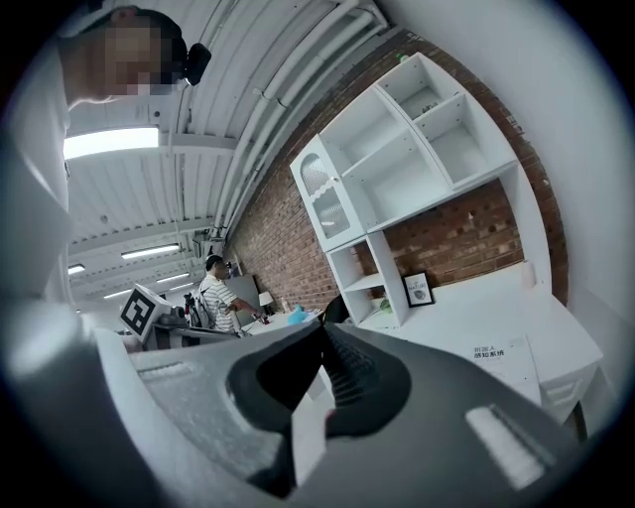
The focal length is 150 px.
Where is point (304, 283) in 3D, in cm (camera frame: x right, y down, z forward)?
(-18.5, 35.9, 161.3)

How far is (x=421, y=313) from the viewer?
2.243 ft

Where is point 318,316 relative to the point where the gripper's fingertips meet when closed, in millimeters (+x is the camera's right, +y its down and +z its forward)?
(-13, 588, 1292)

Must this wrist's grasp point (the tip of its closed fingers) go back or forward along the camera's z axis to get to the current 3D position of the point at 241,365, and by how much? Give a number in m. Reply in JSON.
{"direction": "back", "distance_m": 0.055}

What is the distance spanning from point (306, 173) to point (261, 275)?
6.350ft

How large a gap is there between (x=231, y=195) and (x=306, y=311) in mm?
1970

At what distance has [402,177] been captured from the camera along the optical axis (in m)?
0.734

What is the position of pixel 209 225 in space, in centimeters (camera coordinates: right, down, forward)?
(-233.4, -51.7, 272.5)

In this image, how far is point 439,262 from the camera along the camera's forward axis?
73.7 centimetres

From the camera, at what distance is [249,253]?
2.549m

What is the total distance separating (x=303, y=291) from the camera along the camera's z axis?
1.655 metres

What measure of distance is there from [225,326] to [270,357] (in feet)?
5.435

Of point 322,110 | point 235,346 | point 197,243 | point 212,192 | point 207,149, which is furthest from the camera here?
point 197,243

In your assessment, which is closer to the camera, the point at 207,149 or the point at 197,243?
the point at 207,149

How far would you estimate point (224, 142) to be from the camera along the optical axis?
4.296 feet

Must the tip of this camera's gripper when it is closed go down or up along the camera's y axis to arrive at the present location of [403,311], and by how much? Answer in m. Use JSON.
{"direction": "down", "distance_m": 0.278}

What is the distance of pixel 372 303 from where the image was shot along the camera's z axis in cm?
99.8

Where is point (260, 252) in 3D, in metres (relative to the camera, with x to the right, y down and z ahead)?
(-0.930, 0.033, 2.218)

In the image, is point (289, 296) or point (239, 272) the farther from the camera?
point (239, 272)

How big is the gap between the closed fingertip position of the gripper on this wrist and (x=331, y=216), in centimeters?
75.0

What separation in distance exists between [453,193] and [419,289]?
1.798 feet

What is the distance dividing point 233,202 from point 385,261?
2233mm

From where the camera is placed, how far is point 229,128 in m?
1.273

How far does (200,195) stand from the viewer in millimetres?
2068

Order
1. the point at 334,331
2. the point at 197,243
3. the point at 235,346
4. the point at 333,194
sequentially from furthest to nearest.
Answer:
the point at 197,243
the point at 333,194
the point at 334,331
the point at 235,346

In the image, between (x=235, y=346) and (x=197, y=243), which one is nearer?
(x=235, y=346)

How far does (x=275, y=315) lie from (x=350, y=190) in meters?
1.975
